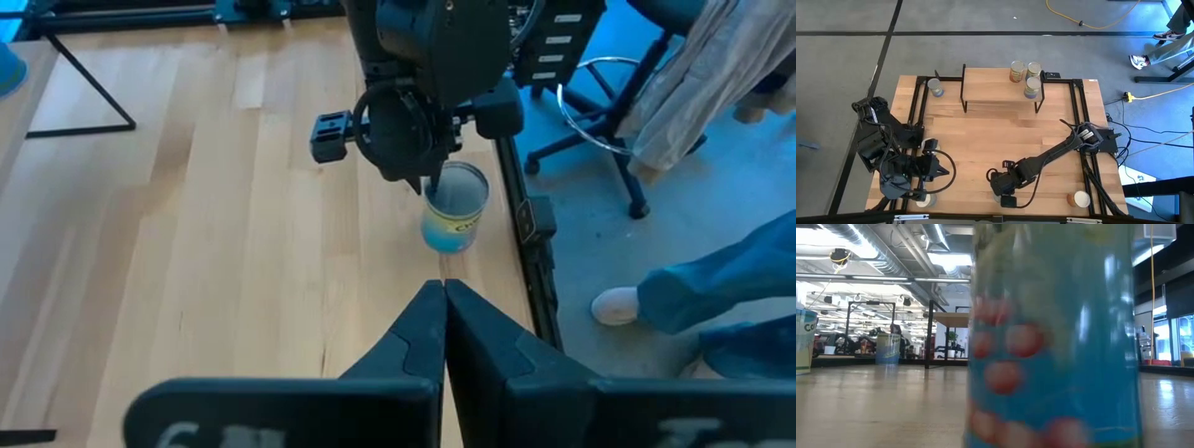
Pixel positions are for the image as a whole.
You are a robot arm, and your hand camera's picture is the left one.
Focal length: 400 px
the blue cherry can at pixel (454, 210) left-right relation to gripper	right
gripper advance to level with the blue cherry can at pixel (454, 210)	30 centimeters
